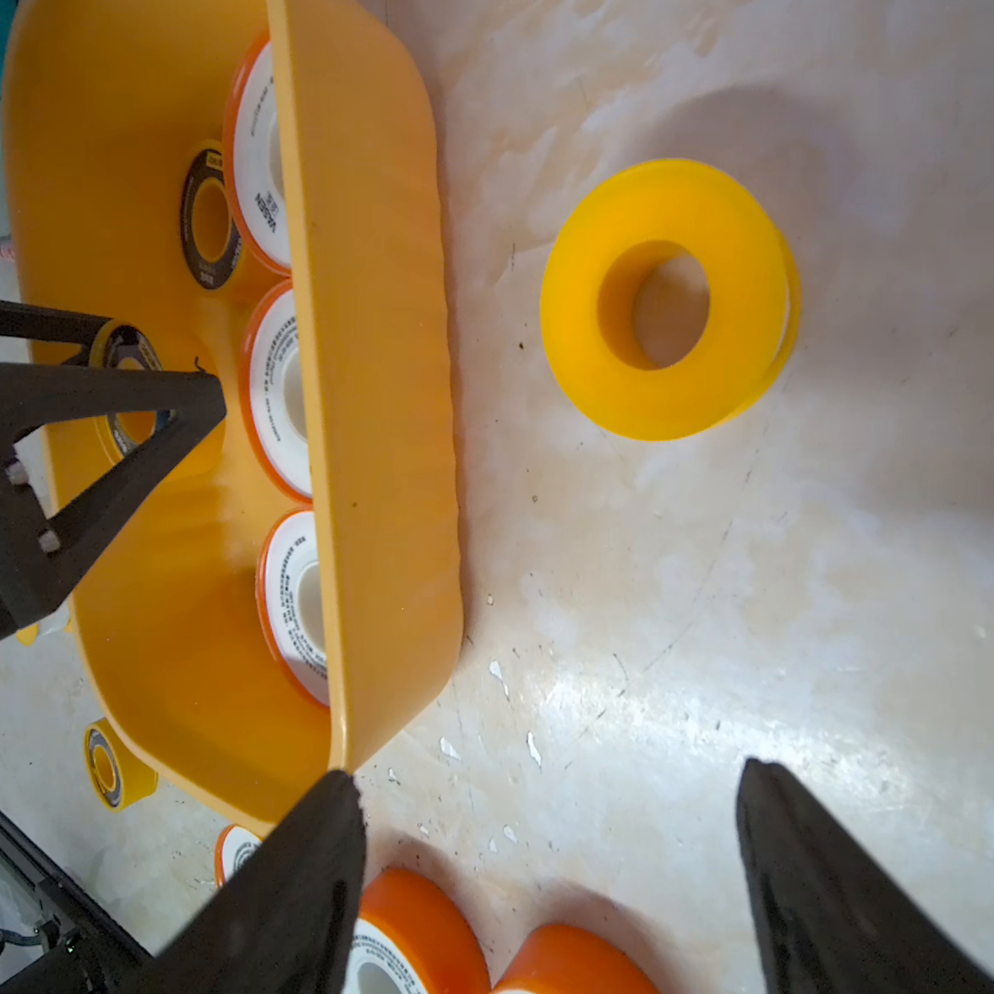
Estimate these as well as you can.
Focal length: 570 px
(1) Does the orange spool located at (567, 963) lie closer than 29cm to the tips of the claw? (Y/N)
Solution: Y
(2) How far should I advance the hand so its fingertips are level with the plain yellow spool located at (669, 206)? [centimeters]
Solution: 7.5
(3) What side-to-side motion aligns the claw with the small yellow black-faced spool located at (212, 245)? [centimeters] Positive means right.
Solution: -14.0
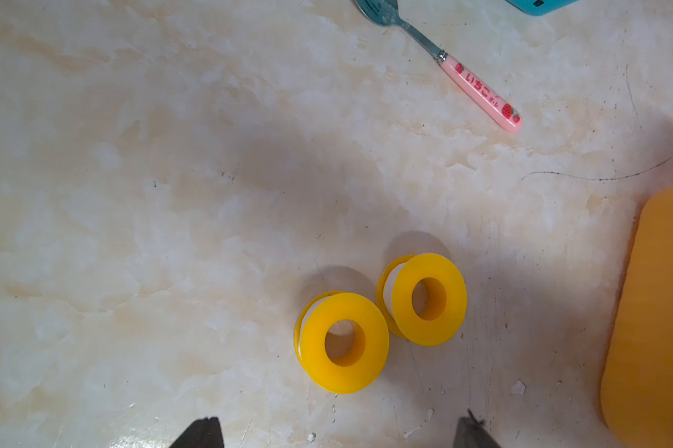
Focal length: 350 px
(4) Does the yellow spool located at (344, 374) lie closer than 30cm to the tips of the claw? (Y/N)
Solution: Y
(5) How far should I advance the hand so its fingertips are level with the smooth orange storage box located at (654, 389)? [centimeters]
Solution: 11.5
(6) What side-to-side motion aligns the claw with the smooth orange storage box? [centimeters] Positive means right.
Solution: 23.2
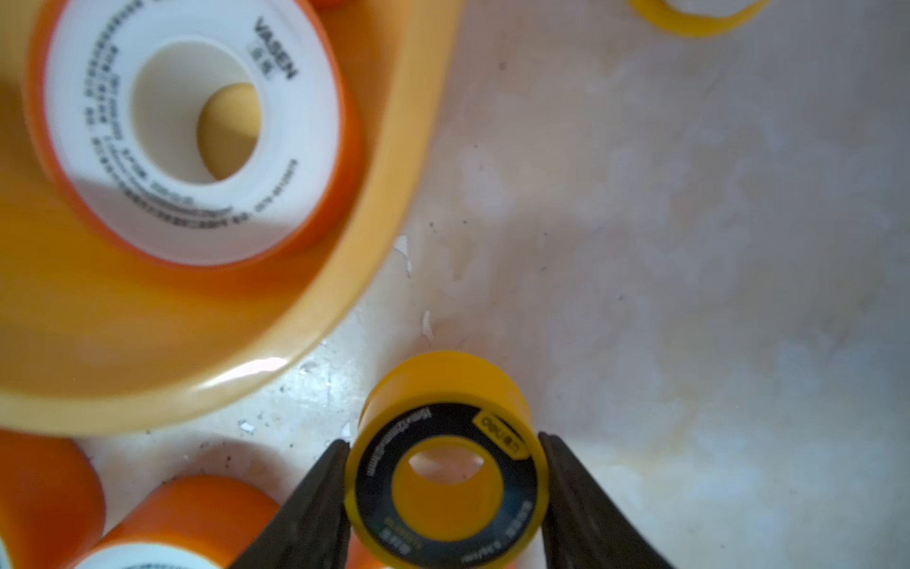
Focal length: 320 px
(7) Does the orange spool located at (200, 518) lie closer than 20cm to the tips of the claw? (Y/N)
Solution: Y
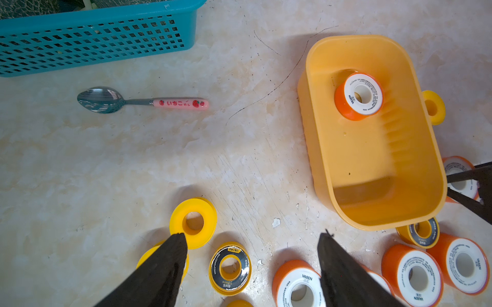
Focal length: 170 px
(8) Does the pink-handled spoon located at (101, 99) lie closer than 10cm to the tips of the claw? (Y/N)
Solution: N
